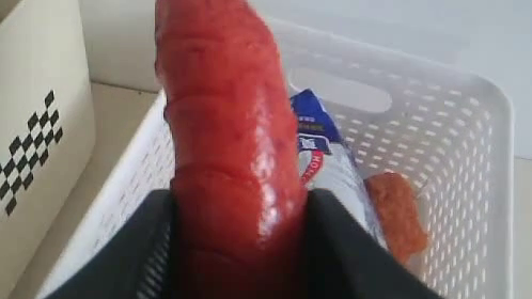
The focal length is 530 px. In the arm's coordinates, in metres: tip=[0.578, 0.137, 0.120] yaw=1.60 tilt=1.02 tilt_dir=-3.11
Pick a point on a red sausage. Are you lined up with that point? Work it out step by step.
Red sausage: pixel (219, 92)
Where the gripper would land if it went straight down: (244, 229)
Error right in the image: about -0.006 m
Error up in the image: about 0.013 m
Image right, in the arm's axes = (cos(yaw), sin(yaw)) = (cos(1.60), sin(1.60)) = (-0.029, 1.000)
Image up, in the arm's axes = (-sin(yaw), cos(yaw)) = (-1.000, -0.029)
Move = error right * image right + error up * image up = -0.006 * (-0.029, 1.000) + 0.013 * (-1.000, -0.029) = (-0.013, -0.006) m
New position = tip + move = (0.578, 0.137) + (-0.013, -0.006) = (0.565, 0.131) m
Length of the move = sqrt((-0.013)^2 + (-0.006)^2) = 0.014 m
Lined up (within 0.02 m)? 0.014 < 0.02, so yes
